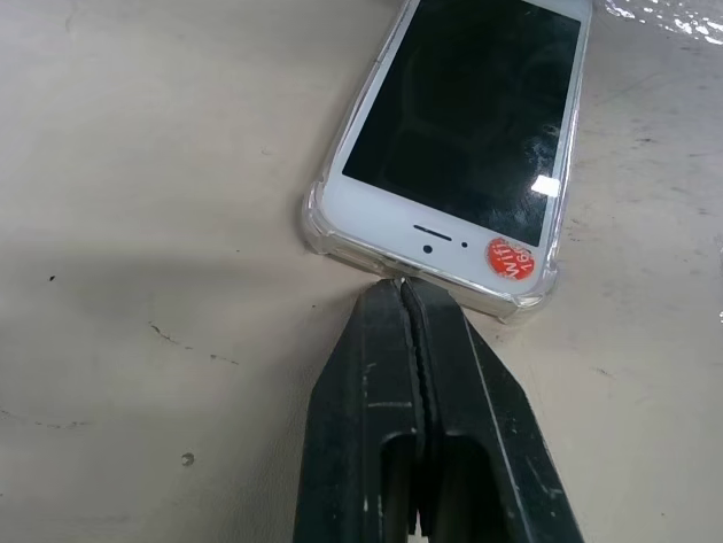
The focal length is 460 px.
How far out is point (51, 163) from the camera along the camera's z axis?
0.345 ft

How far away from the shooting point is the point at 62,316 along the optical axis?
0.092 m

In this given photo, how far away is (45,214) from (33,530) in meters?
0.064

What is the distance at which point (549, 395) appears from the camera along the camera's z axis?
0.324 feet

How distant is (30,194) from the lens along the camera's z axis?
10.1cm

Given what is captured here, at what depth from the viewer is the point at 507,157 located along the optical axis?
0.119 metres

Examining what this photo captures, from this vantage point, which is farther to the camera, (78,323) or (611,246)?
(611,246)

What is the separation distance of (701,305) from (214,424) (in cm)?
12.2

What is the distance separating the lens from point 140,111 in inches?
4.55

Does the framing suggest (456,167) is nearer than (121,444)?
No

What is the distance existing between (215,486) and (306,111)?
0.300 feet

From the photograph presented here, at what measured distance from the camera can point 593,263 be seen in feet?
0.379

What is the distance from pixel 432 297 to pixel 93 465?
70 millimetres

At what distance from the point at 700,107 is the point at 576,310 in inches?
3.89

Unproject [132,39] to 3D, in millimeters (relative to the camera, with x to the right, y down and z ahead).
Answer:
(-65, -66, 127)

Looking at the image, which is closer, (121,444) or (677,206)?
(121,444)

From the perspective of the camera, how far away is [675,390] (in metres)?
0.103

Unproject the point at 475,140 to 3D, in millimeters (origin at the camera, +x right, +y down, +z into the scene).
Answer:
(30, -35, 120)

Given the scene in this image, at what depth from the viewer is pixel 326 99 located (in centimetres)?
12.2

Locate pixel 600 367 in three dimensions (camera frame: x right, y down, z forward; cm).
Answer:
(5.5, 2.2, 10.3)

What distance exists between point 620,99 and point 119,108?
0.490ft
